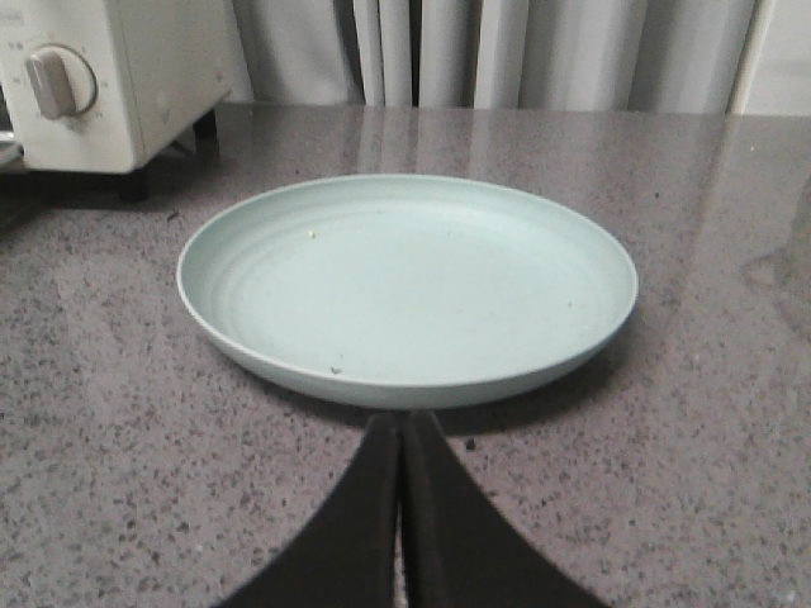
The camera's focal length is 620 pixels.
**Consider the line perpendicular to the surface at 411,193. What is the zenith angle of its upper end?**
54 degrees.

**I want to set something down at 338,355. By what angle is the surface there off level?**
1 degree.

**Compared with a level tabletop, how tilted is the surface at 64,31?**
88 degrees.

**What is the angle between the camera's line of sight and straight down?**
59 degrees.

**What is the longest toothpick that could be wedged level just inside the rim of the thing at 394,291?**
7.7 in.

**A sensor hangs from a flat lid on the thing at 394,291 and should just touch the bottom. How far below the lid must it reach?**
0.9 in.

